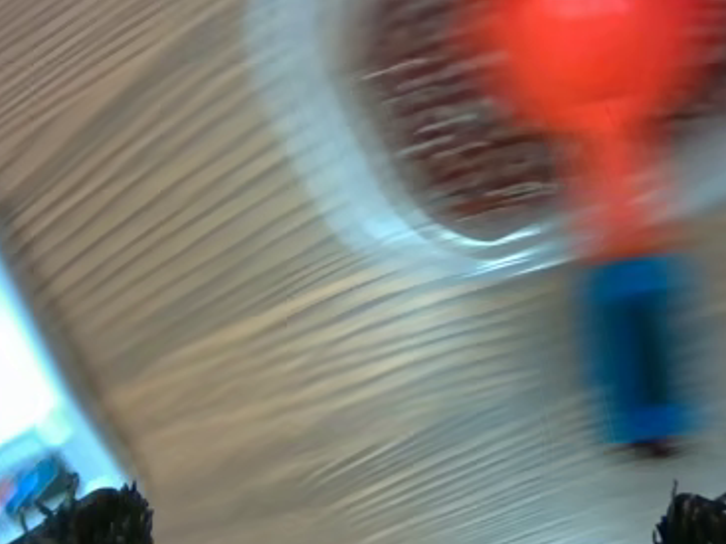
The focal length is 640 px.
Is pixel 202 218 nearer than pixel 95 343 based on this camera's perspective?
Yes

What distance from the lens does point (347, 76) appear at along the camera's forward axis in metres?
0.256

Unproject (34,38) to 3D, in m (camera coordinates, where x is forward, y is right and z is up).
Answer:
(0.294, -0.144, 0.102)

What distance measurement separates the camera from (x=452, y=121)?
0.244m

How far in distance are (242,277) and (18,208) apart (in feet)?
0.379

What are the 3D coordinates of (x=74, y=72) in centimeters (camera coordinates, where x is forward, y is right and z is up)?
(29.1, -12.5, 8.7)

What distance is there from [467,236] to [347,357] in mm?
73

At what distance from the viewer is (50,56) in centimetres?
29.3

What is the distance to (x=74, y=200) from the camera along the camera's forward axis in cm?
30.1

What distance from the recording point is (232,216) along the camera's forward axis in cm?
28.0

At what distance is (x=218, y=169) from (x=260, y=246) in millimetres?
37

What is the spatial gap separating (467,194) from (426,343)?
6.3cm

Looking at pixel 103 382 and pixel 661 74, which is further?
pixel 103 382

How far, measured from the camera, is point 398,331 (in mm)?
266

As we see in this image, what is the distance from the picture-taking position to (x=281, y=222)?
273mm

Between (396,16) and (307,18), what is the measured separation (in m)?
0.036

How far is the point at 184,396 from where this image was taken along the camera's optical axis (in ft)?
0.986

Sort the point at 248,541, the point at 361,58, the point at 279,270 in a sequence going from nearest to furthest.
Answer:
the point at 361,58, the point at 279,270, the point at 248,541

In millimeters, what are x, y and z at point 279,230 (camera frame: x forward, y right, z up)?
(274, -34, 17)

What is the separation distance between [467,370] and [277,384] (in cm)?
8.5

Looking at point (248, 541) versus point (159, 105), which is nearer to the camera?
point (159, 105)

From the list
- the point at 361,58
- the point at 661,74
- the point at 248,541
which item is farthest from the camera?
the point at 248,541

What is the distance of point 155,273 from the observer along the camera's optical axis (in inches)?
11.61
